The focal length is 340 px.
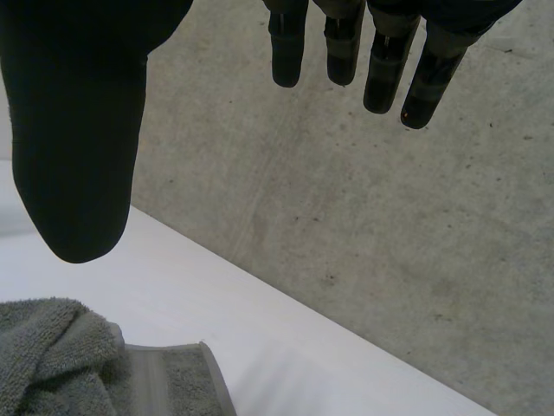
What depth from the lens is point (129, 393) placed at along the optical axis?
323 mm

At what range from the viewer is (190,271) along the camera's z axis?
62.7cm

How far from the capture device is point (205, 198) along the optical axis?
0.766 m

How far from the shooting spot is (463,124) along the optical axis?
58.4 cm

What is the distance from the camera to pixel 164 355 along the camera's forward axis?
1.261ft

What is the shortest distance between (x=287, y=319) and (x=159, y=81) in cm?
60.2

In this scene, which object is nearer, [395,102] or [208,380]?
[208,380]

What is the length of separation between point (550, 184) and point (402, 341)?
0.366 metres

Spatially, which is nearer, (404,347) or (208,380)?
(208,380)

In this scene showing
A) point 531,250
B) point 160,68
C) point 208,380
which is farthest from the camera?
point 160,68

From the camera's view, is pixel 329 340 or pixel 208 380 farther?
pixel 329 340

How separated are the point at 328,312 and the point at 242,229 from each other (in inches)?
9.68

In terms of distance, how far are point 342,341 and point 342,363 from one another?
77mm

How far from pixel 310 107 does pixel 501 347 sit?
55.1 cm

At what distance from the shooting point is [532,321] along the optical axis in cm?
56.5

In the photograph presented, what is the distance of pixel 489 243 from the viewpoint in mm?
582

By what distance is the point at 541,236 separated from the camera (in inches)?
21.88

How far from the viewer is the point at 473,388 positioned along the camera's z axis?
59.8cm

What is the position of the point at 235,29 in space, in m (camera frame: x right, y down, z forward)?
(-0.083, -0.374, 0.721)

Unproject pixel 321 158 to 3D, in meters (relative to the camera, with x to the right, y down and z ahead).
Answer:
(0.094, -0.092, 0.673)

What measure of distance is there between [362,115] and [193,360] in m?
0.502

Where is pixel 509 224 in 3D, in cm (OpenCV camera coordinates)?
(39.7, 3.3, 57.0)

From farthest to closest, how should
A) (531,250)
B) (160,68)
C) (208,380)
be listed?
(160,68) → (531,250) → (208,380)
